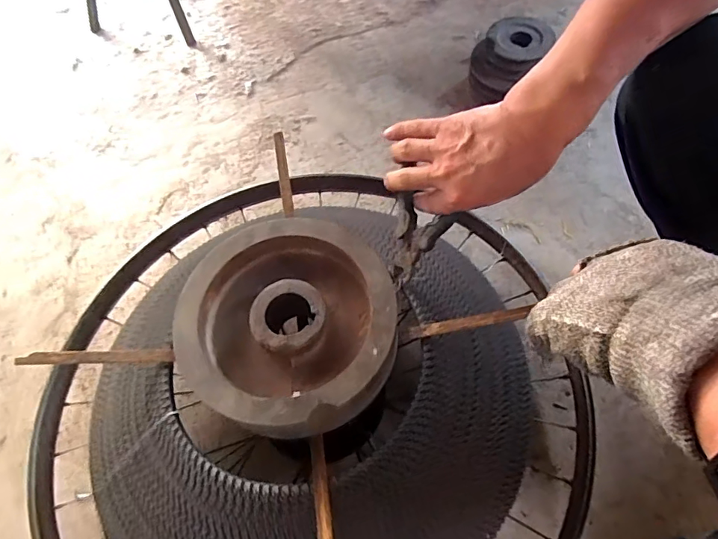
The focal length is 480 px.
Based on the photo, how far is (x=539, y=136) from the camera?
1.195 feet

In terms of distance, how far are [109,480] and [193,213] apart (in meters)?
0.356

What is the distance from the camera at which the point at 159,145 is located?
885 mm

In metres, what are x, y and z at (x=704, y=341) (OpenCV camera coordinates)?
(0.137, 0.029, 0.180)

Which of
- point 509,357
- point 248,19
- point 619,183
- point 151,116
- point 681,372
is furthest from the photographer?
point 248,19

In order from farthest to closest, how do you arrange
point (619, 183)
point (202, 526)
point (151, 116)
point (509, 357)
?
point (151, 116)
point (619, 183)
point (509, 357)
point (202, 526)

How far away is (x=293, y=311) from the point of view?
432 millimetres

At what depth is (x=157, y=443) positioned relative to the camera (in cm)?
45.4

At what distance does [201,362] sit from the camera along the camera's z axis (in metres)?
0.414

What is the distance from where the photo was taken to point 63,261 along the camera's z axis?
774mm

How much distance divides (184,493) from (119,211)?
52.8cm

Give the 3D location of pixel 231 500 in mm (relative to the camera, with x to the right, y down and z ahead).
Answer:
(-107, 197, 415)

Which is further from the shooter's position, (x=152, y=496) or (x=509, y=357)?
(x=509, y=357)

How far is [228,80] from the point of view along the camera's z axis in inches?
37.27

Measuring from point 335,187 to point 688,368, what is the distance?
0.587 metres

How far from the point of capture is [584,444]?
51.3 cm

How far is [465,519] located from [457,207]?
0.299 metres

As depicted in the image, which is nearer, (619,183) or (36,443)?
(36,443)

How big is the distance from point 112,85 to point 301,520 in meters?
0.918

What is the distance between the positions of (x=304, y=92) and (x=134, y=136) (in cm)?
31.7

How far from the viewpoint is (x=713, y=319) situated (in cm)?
18.2

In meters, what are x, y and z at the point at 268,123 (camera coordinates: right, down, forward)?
(-0.162, -0.265, 0.879)

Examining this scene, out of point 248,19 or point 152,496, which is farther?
point 248,19
